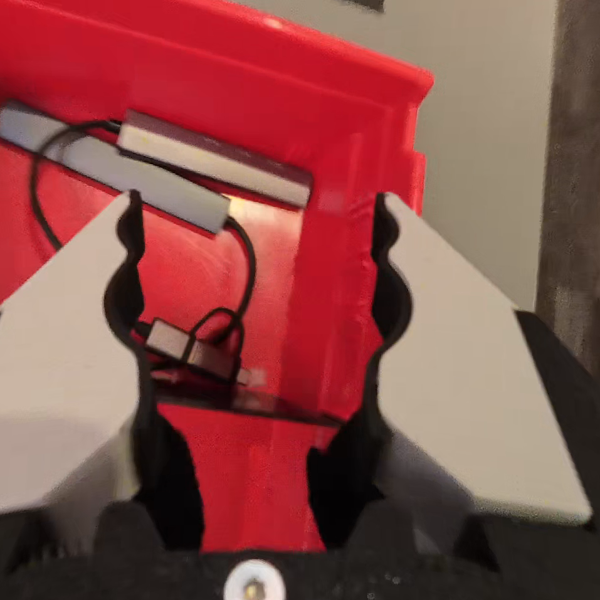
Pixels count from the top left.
Let me know the depth of the small black plug at (189, 350). Roughly is fine. Spell it out. two hundred forty-seven millimetres
Let me know the depth of the surface at (121, 561). Roughly is fine. Spell it out. fifty-four millimetres
Let me know the depth of the surface at (404, 304). Roughly is fine. Spell it out. ninety-seven millimetres
Let me know the depth of the surface at (397, 466). Roughly is fine. Spell it out. seventy-three millimetres
Let me know the depth of the surface at (192, 515). Roughly is fine. Spell it out. two hundred fifty-eight millimetres
Let me know the depth of the surface at (514, 207). Roughly is fine. Spell it out. three hundred thirty-eight millimetres
The small black plug at (189, 350) from the surface at (121, 561), distance? Roughly is fine. Spell it out. one hundred ninety-six millimetres
